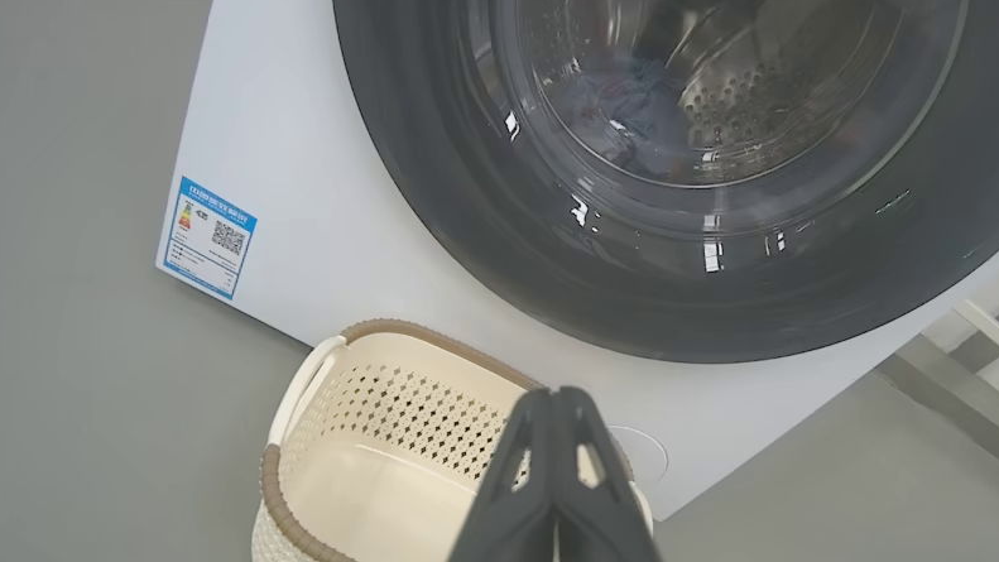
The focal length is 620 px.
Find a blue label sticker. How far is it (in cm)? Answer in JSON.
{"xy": [210, 235], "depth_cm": 52.7}
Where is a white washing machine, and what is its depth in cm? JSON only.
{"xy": [648, 130], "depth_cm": 45.7}
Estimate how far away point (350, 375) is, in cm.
52.0
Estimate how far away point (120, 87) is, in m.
0.692
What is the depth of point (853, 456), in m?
1.055
